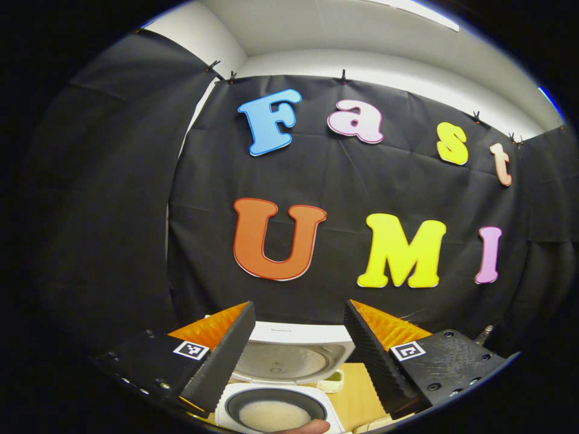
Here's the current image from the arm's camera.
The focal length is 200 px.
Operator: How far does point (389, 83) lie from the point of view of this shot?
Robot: 65.1 cm
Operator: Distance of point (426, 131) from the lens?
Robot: 61.3 cm
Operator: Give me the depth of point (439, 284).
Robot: 54.5 cm
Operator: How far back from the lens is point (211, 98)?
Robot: 70.7 cm
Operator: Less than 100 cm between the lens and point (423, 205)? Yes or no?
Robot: Yes
